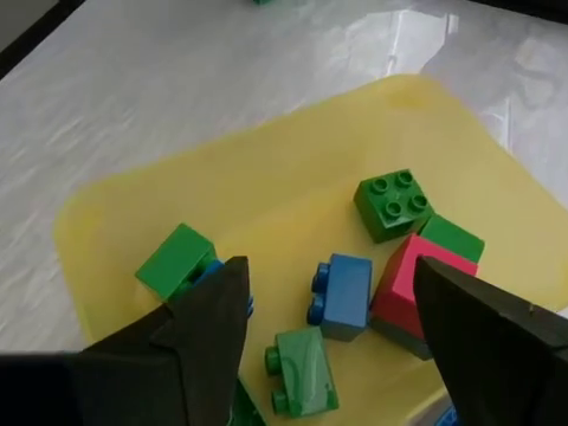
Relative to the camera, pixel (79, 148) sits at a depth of 0.24 meters.
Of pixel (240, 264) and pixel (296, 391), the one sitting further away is pixel (296, 391).
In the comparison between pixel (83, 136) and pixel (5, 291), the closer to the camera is pixel (5, 291).
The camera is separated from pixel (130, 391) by 0.05 meters.
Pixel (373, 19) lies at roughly 0.33 meters from the camera.
